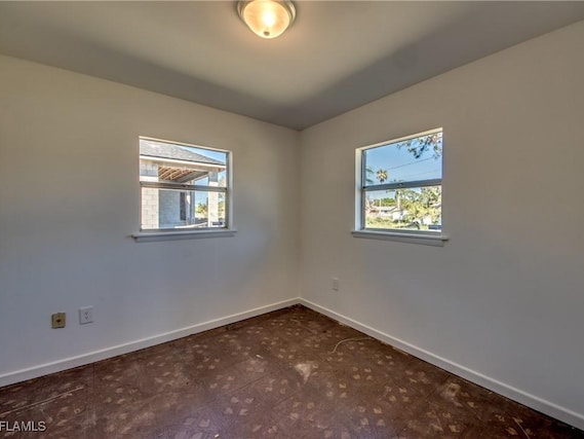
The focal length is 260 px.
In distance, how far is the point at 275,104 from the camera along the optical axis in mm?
2594

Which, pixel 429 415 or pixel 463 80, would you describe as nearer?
pixel 429 415

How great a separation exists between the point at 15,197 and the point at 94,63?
1.08 metres

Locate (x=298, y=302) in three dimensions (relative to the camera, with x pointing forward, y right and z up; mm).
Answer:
(3412, 91, -1074)

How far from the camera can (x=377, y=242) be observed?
2475mm

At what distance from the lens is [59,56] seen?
1873 mm

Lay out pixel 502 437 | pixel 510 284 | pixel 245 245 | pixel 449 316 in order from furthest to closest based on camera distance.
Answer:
pixel 245 245, pixel 449 316, pixel 510 284, pixel 502 437

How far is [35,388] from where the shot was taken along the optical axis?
1.86 m

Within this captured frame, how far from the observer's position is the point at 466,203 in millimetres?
1856

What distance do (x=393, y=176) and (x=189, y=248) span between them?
2.08 m

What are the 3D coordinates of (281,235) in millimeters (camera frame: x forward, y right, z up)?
(3277, -116, -203)

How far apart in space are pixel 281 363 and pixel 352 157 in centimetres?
200

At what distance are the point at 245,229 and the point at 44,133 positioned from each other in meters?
1.77

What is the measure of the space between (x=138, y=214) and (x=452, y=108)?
8.77 ft

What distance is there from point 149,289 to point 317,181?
204 centimetres

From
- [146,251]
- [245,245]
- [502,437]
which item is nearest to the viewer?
[502,437]

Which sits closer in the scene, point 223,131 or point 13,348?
point 13,348

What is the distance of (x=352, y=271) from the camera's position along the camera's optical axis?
2.72m

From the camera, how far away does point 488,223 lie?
5.73 ft

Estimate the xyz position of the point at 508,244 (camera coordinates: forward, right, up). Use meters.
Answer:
(1.66, 1.42, -0.16)

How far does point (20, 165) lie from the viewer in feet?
6.30

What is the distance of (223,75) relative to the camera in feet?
6.83

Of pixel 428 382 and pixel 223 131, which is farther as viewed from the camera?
pixel 223 131
